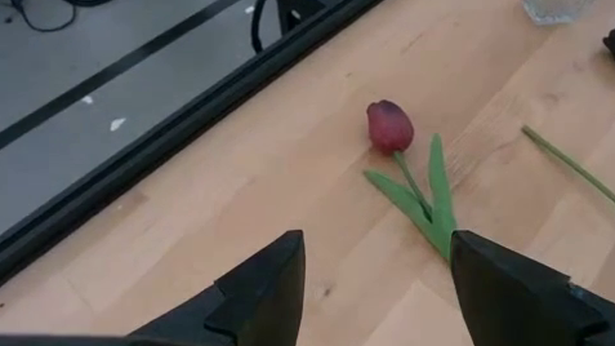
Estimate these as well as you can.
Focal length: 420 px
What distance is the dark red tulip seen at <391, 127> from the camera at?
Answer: 0.317 m
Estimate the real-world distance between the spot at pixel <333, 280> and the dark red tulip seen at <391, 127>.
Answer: 0.123 m
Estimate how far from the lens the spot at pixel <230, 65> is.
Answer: 1.675 m
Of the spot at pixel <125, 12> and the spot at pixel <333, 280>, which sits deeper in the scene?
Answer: The spot at pixel <125, 12>
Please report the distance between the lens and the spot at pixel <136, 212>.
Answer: 0.323 m
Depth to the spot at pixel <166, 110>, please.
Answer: 1.552 m
